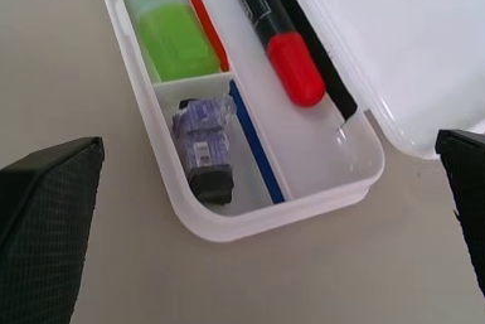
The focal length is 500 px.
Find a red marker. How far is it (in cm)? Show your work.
Position in the image: (284, 44)
Opposite edges: (247, 16), (278, 0)
Apparent size = √((278 - 247)² + (16 - 0)²) = 35 px
Physical size ≈ 1.7 cm
Depth = focal length · physical size / apparent size = 500 · 1.7 / 35 = 24.3 cm
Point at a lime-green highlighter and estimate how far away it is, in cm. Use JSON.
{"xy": [180, 51], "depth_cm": 20.9}
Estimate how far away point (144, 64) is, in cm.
20.6
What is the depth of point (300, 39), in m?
0.229
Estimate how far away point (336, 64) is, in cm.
23.2
